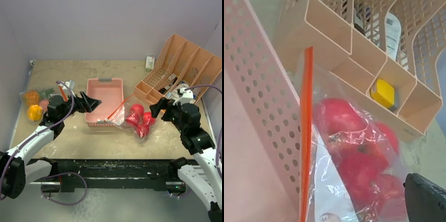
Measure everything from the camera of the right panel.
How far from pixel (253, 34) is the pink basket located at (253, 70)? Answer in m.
about 0.041 m
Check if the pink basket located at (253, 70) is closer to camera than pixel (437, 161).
yes
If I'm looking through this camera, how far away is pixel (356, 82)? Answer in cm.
about 52.1 cm
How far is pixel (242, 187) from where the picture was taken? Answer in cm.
about 33.6 cm
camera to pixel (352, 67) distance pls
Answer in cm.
about 49.9 cm
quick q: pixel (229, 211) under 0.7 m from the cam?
yes
